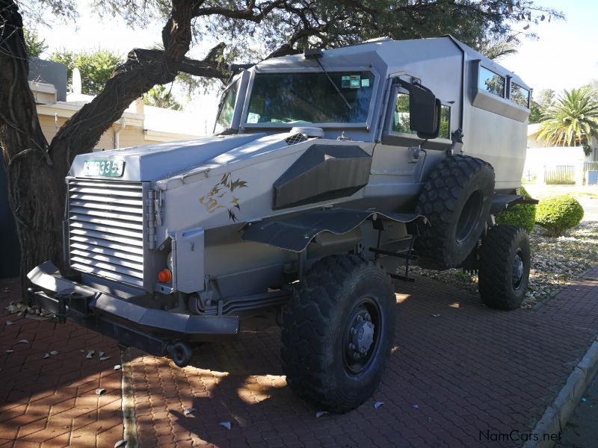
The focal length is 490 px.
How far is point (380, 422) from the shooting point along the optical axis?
3521 mm

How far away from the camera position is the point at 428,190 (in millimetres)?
4680

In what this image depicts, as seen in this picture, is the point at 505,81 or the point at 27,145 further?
the point at 505,81

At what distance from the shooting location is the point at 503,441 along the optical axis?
331 centimetres

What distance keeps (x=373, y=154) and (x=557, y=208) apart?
30.2 ft

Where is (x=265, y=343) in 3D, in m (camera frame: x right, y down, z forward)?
(-0.33, 1.21, 4.96)

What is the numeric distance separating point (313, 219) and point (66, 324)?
3426 millimetres

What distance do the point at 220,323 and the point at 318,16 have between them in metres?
7.90

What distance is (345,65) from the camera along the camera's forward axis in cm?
445

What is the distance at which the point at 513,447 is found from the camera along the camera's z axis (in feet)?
10.6

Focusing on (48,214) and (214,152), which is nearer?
(214,152)

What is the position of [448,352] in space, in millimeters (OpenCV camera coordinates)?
(1466, 1267, 4848)

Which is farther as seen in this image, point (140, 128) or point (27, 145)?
point (140, 128)

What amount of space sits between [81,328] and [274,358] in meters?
2.21

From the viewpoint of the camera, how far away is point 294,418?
138 inches

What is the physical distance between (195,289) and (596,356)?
400 centimetres

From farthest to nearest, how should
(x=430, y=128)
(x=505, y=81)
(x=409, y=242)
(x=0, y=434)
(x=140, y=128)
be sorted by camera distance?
(x=140, y=128), (x=505, y=81), (x=409, y=242), (x=430, y=128), (x=0, y=434)

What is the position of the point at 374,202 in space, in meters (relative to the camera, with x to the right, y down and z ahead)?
(0.67, -0.19, 4.38)

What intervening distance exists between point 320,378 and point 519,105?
17.9 feet

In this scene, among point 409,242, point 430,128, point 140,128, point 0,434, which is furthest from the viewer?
point 140,128

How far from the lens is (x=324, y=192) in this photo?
366cm

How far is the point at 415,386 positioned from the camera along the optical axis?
13.5 feet

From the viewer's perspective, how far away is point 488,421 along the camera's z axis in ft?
11.7
